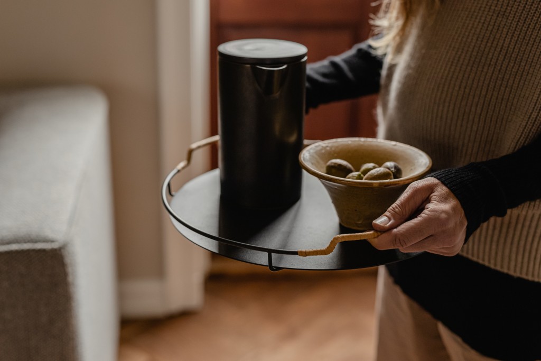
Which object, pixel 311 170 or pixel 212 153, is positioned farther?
pixel 212 153

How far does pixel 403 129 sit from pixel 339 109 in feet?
3.47

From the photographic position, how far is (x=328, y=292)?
6.11 feet

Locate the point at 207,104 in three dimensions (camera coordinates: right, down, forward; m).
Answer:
(-0.19, -0.23, 1.68)

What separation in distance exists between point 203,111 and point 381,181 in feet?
3.64

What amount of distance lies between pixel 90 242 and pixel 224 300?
823 mm

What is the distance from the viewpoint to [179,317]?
1729 mm

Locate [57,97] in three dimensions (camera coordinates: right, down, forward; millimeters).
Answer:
(-492, -191, 1288)

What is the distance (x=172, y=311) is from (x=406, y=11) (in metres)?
1.23

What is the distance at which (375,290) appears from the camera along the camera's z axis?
1879 millimetres

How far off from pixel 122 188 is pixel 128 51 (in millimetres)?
384

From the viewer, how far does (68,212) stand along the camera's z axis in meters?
0.81

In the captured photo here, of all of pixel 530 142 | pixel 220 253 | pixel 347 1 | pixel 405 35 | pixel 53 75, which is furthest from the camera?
pixel 347 1

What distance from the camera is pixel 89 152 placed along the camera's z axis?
1051 millimetres

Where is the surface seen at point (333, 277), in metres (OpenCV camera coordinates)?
(0.22, 0.34, 1.93)

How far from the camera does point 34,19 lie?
4.48 feet

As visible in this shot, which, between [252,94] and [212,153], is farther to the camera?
[212,153]

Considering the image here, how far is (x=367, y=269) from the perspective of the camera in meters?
1.96

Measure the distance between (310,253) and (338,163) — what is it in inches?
5.9

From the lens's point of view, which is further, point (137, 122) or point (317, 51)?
point (317, 51)

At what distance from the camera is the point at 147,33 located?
4.66ft

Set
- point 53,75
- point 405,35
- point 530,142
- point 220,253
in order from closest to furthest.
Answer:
point 220,253
point 530,142
point 405,35
point 53,75

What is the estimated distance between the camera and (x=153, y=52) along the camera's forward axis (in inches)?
56.7
